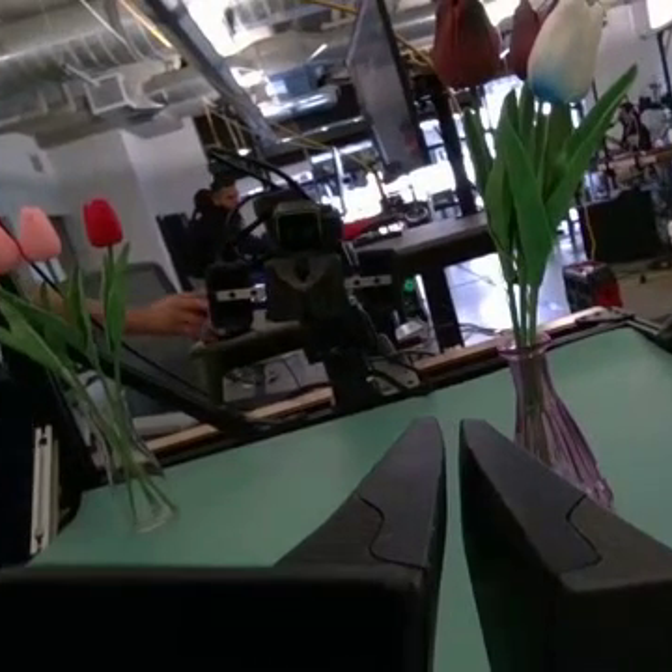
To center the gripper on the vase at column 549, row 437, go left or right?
Right.
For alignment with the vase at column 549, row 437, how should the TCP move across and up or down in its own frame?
Right: 8.7 cm, down: 13.8 cm.
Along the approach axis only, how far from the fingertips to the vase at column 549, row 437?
Around 24.3 cm.
